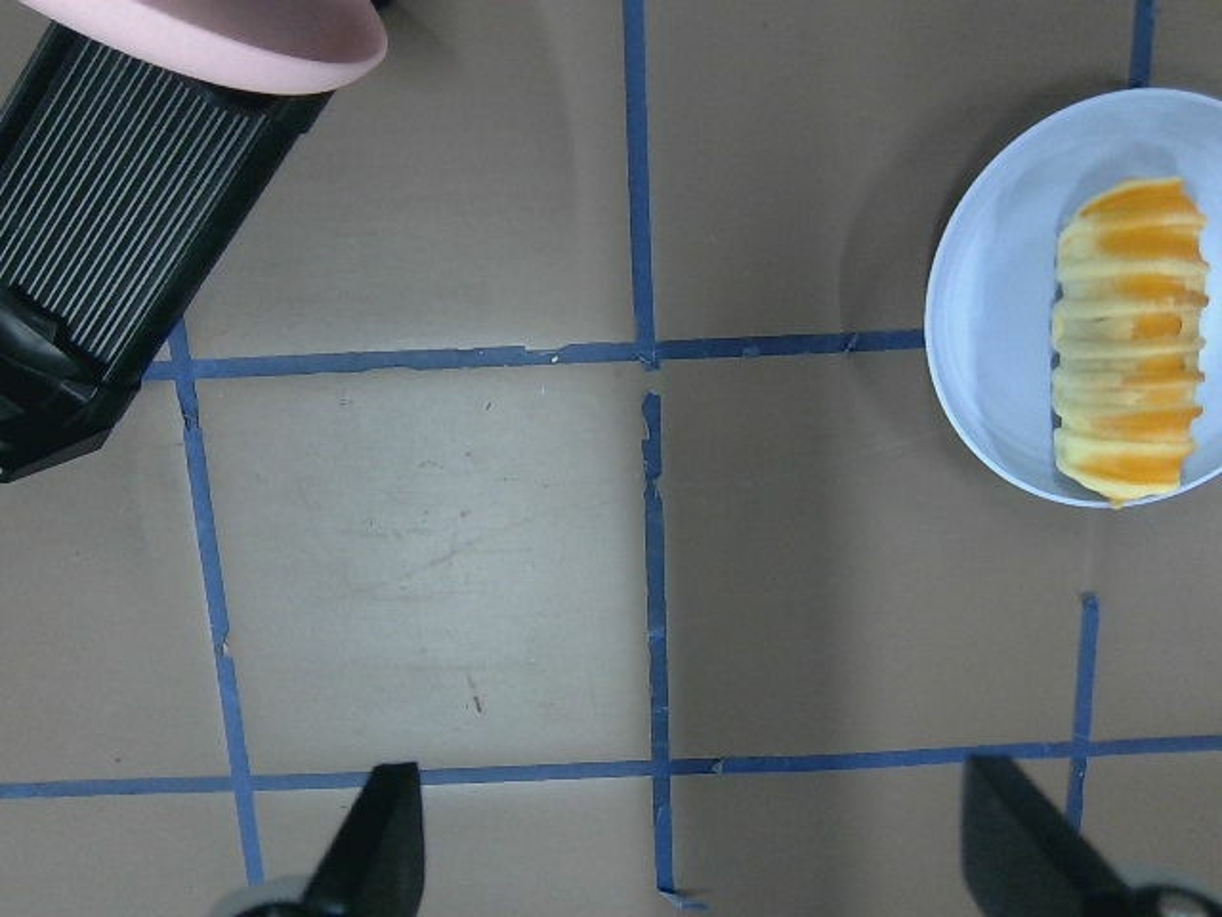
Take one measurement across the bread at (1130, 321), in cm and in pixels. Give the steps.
True size ≈ 14.9 cm
Opposite edges: (1130, 180), (1130, 501)
Size in pixels = 501 − 180 = 321 px
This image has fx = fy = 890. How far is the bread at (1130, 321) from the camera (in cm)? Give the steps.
Distance from the camera = focal length × true size / size in pixels = 890 × 14.9 / 321 = 41.3 cm
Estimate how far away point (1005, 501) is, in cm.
47.2
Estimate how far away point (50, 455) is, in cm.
41.1
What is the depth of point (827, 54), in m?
0.422
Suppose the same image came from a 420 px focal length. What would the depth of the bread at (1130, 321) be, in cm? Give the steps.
Distance from the camera = focal length × true size / size in pixels = 420 × 14.9 / 321 = 19.5 cm
